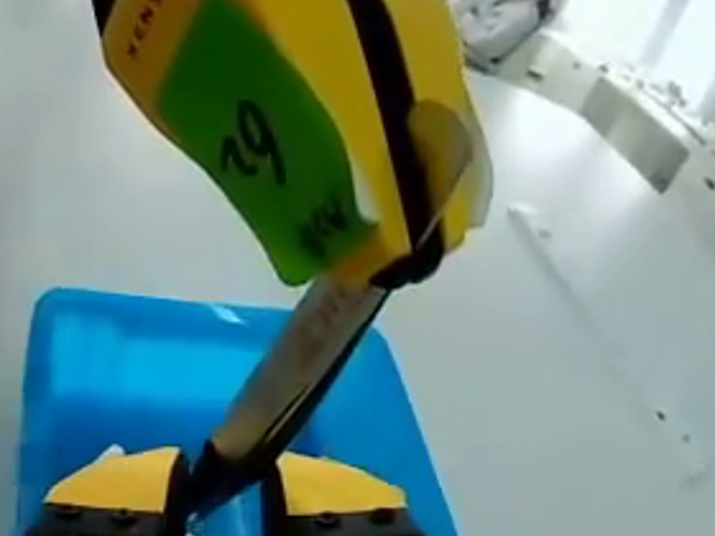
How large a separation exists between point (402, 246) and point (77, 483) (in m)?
0.07

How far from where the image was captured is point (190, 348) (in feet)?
0.55

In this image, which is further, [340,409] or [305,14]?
[340,409]

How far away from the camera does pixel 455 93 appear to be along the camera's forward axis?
64 mm

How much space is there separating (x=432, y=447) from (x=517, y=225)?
0.28m

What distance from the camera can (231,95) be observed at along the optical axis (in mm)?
53

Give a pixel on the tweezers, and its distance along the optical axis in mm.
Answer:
(289, 366), 78 mm

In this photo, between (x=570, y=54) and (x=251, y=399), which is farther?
(x=570, y=54)

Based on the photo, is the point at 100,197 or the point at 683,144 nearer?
the point at 100,197

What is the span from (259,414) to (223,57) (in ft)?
0.19

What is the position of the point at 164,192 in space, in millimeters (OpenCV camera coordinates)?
(-106, -41, 282)

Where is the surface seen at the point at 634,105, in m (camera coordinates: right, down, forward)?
(1.532, -0.795, 2.541)

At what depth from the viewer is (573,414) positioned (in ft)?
1.00

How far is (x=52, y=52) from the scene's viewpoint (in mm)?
342

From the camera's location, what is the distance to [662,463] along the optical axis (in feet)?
1.02

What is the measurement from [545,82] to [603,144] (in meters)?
2.41

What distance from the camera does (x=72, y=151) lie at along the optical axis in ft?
0.88

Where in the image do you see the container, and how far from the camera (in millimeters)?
(100, 381), 161 millimeters

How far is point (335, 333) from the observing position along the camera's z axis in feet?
0.24
